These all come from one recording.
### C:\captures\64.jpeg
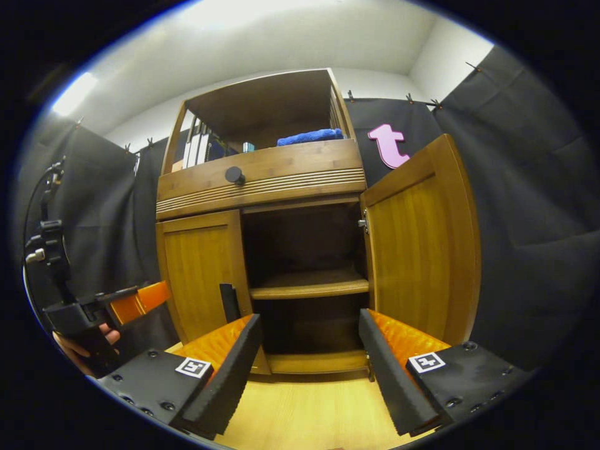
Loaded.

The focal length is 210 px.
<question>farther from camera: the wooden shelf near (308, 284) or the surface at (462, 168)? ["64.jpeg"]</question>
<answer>Of the pair the wooden shelf near (308, 284) and the surface at (462, 168), the one farther out is the wooden shelf near (308, 284).</answer>
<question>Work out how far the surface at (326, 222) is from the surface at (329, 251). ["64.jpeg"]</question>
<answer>The actual distance between the surface at (326, 222) and the surface at (329, 251) is close to 13.3cm.</answer>
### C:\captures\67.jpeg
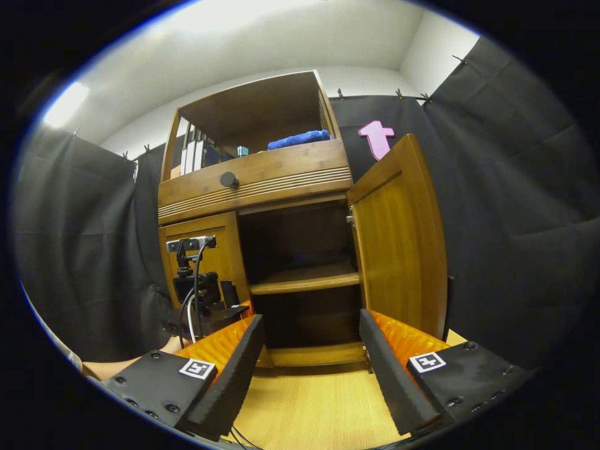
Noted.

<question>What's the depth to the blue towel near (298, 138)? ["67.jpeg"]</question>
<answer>In camera coordinates, the blue towel near (298, 138) has a depth of 48.4cm.</answer>
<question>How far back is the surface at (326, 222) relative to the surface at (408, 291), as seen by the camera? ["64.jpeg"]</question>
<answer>The depth gap between the surface at (408, 291) and the farther surface at (326, 222) is 54.3cm.</answer>
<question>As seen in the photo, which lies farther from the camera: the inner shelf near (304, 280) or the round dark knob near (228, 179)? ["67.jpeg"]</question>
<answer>Comparing how far the inner shelf near (304, 280) and the round dark knob near (228, 179) are from the camera, the farther is the inner shelf.</answer>
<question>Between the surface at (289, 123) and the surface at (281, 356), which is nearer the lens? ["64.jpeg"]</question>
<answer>When the surface at (281, 356) and the surface at (289, 123) are compared by distance to the camera, the closer is the surface at (281, 356).</answer>
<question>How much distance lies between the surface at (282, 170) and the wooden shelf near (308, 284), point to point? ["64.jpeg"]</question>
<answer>The distance separating the surface at (282, 170) and the wooden shelf near (308, 284) is roughly 31.4cm.</answer>
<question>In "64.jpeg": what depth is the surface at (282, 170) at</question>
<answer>From the lens, the surface at (282, 170) is about 41.6cm away.</answer>
